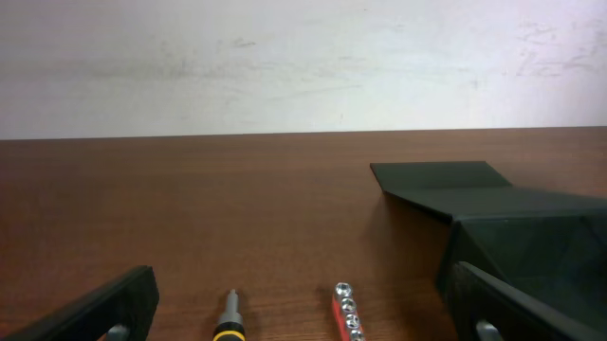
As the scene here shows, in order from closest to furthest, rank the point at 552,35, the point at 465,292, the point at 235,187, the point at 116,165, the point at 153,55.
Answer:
the point at 465,292, the point at 235,187, the point at 116,165, the point at 153,55, the point at 552,35

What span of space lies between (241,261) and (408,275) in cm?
18.0

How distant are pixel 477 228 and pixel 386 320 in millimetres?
117

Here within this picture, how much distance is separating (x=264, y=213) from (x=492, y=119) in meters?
0.567

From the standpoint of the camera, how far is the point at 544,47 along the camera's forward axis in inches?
24.02

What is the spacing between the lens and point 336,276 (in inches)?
12.72

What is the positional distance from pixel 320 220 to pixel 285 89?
312 mm

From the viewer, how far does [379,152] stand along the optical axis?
0.579 meters

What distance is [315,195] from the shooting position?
0.452m

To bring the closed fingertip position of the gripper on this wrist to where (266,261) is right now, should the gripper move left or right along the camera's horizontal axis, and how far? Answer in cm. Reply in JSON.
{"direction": "left", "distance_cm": 4.0}

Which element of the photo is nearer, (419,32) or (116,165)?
(116,165)

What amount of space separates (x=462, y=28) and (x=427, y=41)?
6.9 centimetres

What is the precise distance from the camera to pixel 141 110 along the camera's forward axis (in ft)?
1.997

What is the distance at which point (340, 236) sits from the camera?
377 mm

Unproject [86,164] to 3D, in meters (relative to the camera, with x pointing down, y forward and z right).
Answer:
(-0.012, 0.528, -0.377)

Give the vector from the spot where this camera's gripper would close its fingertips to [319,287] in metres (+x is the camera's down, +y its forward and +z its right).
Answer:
(0.083, 0.214, 0.016)

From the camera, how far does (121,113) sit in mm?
607

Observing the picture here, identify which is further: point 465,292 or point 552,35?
point 552,35

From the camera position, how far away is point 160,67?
0.574 m

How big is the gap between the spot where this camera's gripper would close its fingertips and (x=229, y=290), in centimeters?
23.8

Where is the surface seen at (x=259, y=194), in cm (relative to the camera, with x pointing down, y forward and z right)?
(3.4, 45.4, -6.6)

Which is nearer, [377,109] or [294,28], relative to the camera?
[294,28]

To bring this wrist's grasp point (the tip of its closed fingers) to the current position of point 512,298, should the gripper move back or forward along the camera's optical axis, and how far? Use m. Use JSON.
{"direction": "back", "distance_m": 0.027}

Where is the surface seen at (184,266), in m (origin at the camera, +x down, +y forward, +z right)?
(0.103, 0.331, -0.129)

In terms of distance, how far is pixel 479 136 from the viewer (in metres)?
0.646

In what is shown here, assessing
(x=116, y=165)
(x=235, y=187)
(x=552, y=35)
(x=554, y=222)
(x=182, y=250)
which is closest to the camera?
(x=554, y=222)

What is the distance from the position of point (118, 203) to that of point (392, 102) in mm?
527
